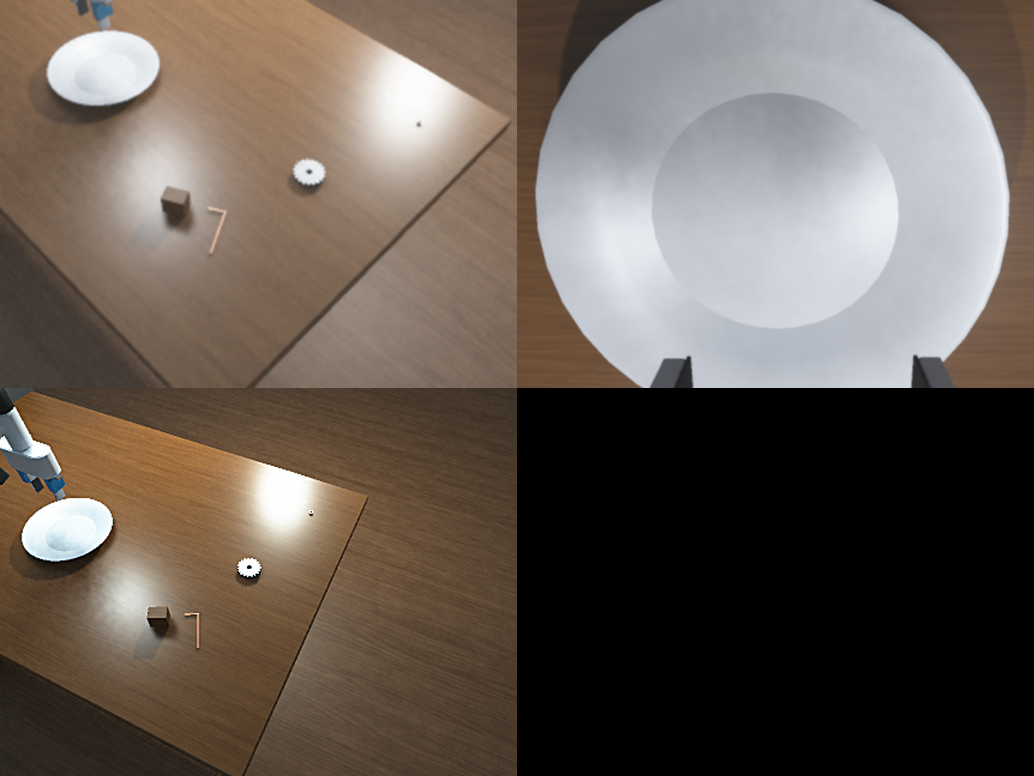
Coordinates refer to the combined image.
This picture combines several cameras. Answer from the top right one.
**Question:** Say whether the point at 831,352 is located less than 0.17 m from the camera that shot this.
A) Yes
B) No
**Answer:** B

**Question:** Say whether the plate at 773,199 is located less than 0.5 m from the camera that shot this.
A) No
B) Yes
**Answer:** B

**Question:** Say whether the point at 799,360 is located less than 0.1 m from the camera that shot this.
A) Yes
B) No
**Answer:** B

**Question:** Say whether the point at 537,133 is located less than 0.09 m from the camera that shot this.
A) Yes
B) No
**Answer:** B

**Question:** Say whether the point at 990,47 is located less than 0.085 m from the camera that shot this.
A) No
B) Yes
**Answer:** A

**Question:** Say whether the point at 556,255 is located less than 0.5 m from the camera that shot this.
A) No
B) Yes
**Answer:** B

